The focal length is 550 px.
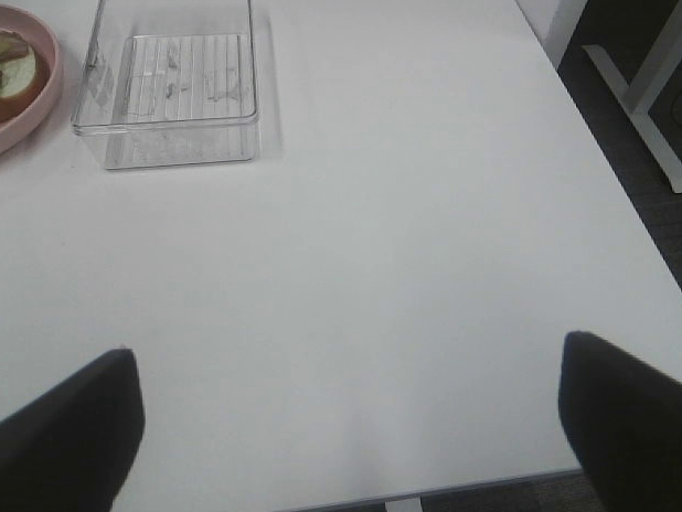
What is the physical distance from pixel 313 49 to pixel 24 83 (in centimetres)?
25.0

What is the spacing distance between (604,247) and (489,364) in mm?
135

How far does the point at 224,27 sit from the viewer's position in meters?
0.534

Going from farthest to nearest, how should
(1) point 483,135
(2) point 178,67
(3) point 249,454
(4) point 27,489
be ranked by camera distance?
(2) point 178,67 → (1) point 483,135 → (3) point 249,454 → (4) point 27,489

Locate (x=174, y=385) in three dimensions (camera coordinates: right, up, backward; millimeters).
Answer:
(-101, -79, -341)

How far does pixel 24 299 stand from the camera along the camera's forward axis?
37.0 cm

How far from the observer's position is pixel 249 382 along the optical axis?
13.53 inches

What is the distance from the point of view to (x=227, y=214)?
41.3 centimetres

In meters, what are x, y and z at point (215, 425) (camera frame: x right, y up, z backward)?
(-0.073, -0.099, -0.329)

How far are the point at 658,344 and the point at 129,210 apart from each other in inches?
14.92

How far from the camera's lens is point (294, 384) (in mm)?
344

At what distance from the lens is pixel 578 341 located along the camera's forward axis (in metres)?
0.113

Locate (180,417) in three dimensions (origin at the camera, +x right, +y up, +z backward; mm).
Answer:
(-94, -95, -331)

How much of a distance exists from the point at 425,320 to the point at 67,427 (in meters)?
0.296

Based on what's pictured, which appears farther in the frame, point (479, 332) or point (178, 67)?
point (178, 67)

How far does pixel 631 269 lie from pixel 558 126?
14.6cm

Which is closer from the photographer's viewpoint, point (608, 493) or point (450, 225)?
point (608, 493)

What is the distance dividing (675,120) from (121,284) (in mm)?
1554

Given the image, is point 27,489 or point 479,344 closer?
point 27,489

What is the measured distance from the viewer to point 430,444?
32.7 centimetres

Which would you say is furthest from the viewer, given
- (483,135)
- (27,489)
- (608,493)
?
(483,135)

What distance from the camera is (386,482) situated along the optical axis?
316 millimetres

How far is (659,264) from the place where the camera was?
1.319ft
